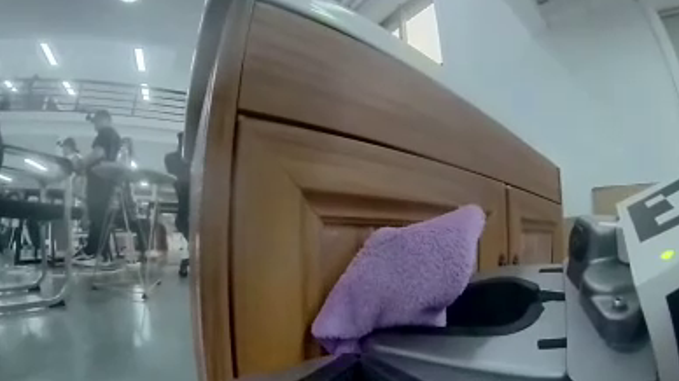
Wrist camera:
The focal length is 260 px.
Can I get the width of the cloth?
A: 0.5 in B: 1.9 in C: 0.9 in D: 0.2 in
Answer: B
Along whichever side is longest, how long is the cloth?
A: 17.4 in B: 9.7 in C: 3.0 in D: 5.4 in
Answer: C
From this vantage point, how far off is the cabinet?
A: 7.3 in B: 5.1 in C: 3.6 in
Answer: B
